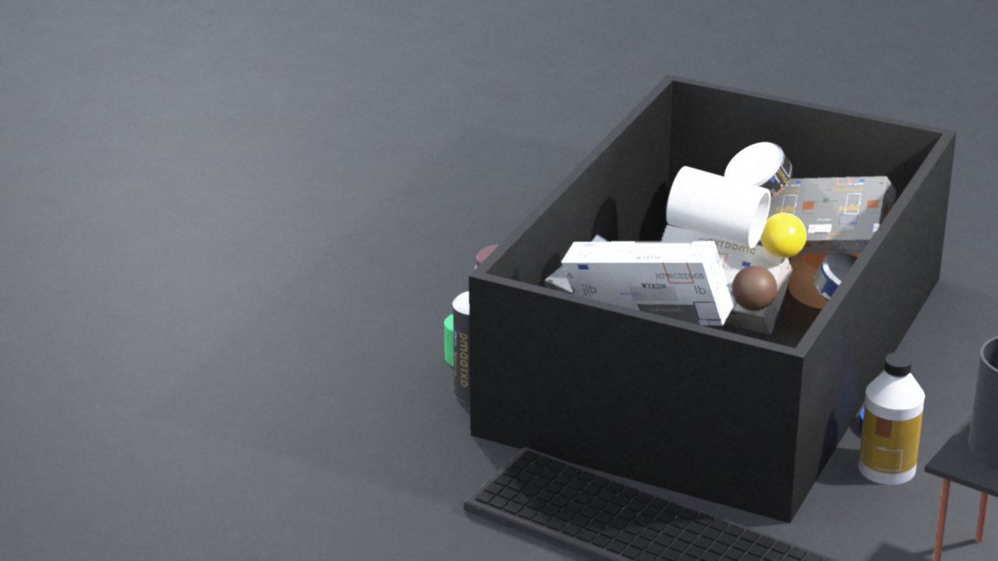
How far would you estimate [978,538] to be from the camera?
236.7cm

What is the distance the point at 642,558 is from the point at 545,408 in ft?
0.80

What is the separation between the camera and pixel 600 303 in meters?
2.39

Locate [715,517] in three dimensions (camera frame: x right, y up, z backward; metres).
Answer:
(0.241, -0.264, -2.386)

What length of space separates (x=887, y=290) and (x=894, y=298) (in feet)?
0.16

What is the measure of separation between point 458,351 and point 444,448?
12.4 centimetres

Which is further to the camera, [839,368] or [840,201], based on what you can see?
[840,201]

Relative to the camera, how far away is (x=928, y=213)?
271.1 centimetres

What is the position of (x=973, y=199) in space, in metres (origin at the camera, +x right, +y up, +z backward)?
(0.677, 0.116, -3.059)

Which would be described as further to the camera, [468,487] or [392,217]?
[392,217]

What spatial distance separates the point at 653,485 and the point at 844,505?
0.22 metres

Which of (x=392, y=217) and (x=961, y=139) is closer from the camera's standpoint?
(x=392, y=217)

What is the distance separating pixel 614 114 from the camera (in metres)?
3.30

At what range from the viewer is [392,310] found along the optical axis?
2800 mm

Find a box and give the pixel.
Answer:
(652, 278)

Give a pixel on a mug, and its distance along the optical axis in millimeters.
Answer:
(718,206), 2631 millimeters

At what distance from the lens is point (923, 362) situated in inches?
105.76

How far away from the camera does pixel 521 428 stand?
8.239ft

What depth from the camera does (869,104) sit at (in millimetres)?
3326
